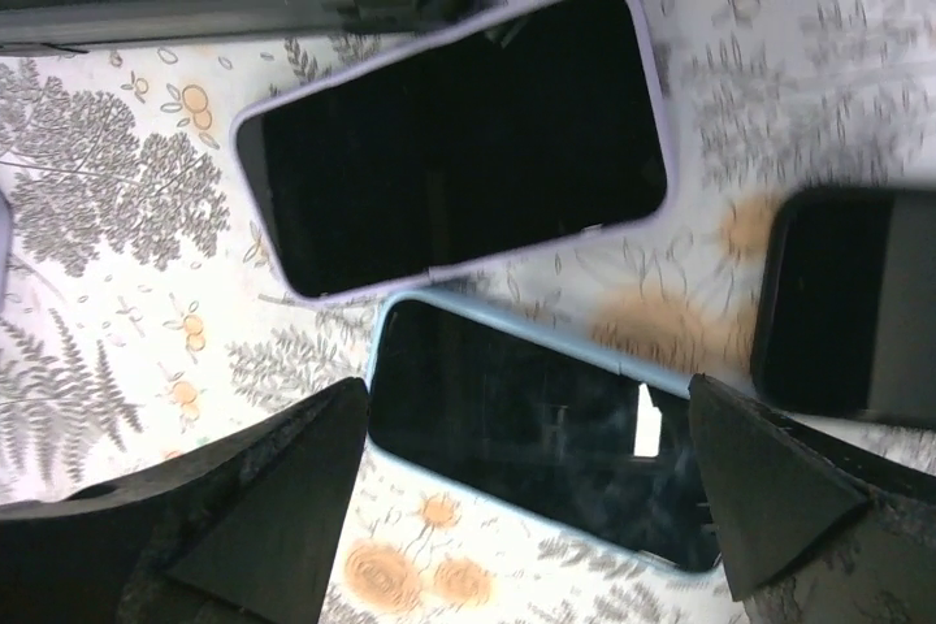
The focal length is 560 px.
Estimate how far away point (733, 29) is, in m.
0.16
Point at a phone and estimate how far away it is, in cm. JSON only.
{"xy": [915, 332], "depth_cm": 16.8}
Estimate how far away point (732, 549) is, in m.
0.12
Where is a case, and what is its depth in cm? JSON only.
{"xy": [460, 33], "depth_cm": 17.2}
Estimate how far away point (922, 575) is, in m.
0.06
